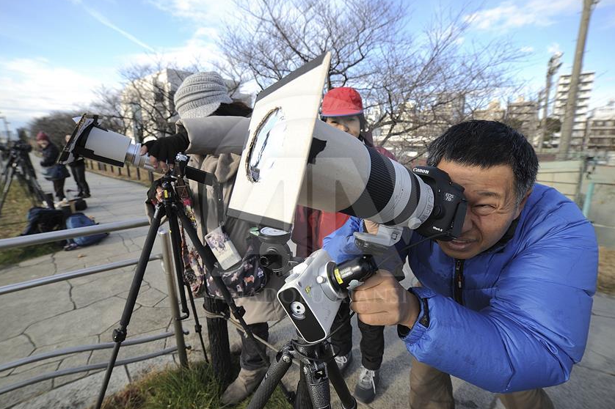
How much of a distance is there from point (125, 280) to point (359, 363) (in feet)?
10.2

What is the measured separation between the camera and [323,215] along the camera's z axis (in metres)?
2.02

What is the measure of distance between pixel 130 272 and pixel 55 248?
6.61 ft

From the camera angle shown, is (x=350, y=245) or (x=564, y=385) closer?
(x=350, y=245)

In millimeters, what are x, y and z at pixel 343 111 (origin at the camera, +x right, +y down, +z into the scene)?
(285, -734, 2221)

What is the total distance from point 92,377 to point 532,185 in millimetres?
2934

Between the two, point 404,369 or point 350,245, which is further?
point 404,369

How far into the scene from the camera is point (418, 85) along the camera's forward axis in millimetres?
6545

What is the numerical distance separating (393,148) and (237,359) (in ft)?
18.9

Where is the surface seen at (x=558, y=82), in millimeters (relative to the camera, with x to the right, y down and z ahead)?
(5408, -2639, 6063)

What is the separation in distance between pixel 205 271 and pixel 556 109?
7603 mm

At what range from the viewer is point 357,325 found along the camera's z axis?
2913 mm

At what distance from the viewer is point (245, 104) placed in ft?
6.13

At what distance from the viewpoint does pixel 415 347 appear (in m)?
0.82

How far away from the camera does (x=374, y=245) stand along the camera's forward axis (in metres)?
0.90

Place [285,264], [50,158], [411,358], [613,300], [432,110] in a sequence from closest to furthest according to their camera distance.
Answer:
[285,264], [411,358], [613,300], [432,110], [50,158]

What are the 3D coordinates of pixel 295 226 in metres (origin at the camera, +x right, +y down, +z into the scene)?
(-0.09, 0.16, 2.16)

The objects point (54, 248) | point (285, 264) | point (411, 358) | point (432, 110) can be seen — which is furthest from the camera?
point (432, 110)

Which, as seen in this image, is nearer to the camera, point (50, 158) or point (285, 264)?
point (285, 264)

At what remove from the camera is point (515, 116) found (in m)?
5.75

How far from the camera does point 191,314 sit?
305 cm

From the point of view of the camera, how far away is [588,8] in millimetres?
7900

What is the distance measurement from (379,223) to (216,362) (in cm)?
168
